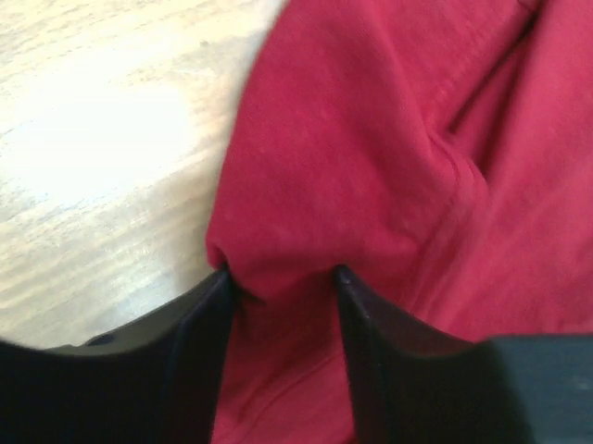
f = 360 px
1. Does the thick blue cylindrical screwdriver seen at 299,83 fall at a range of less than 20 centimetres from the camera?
not in the image
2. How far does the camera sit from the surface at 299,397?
about 17.2 centimetres
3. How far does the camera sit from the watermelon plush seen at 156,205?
not in this picture
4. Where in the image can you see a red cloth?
371,139
